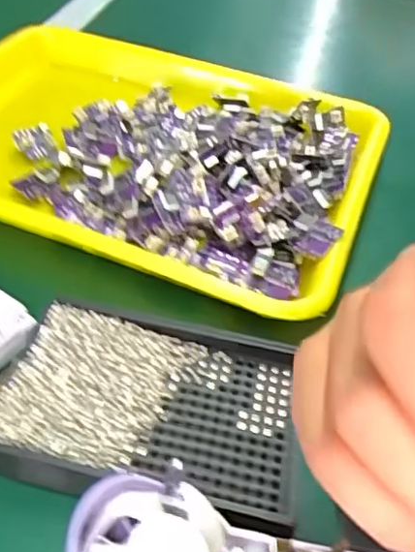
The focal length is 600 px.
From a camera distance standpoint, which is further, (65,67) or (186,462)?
(65,67)

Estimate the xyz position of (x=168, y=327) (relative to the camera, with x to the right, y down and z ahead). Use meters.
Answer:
(-0.020, 0.026, 0.309)

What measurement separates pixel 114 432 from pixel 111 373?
0.029 meters

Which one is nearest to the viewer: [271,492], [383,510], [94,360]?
[383,510]

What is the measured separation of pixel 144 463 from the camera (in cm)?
26.4

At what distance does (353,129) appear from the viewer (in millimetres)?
472

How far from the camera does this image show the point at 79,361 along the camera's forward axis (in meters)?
0.287

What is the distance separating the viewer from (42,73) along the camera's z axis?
0.516m

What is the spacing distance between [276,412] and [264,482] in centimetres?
3.6

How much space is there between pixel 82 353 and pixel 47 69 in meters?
0.331

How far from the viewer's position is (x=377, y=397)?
143mm

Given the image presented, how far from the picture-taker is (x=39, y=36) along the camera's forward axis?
1.715 feet

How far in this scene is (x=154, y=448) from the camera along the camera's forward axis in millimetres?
269

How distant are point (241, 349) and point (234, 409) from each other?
0.110 feet

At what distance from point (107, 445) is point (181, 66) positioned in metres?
0.364

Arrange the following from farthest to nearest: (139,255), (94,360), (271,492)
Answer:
1. (139,255)
2. (94,360)
3. (271,492)

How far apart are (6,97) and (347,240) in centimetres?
31.2

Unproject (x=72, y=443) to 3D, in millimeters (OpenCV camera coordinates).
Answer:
(-59, 72, 261)

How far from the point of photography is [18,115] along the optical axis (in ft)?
1.600

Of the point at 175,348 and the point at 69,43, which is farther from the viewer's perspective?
the point at 69,43

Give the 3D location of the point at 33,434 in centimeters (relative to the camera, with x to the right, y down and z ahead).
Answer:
(-7.5, 6.8, 25.9)

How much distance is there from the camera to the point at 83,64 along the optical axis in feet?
1.732

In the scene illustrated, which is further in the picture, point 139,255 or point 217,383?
point 139,255
